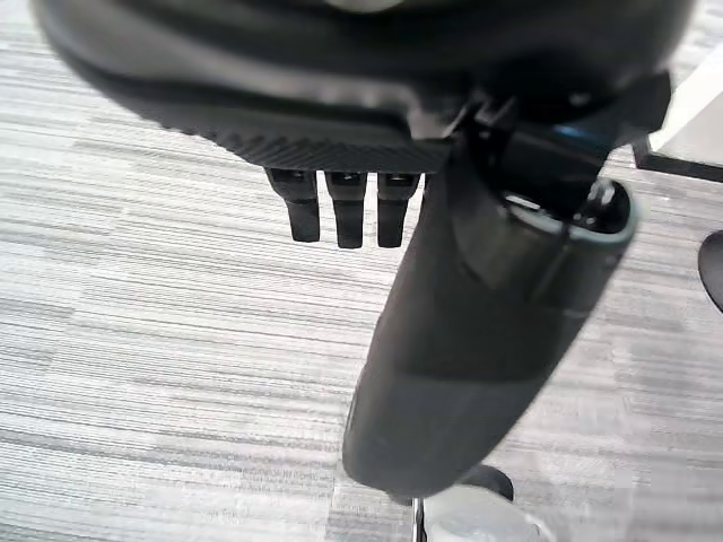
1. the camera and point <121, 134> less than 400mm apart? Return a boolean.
false
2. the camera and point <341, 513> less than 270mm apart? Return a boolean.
false
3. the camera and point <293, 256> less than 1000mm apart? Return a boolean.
true
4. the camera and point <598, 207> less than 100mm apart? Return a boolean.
true
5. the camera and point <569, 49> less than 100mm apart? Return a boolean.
true
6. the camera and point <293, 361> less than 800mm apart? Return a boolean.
true
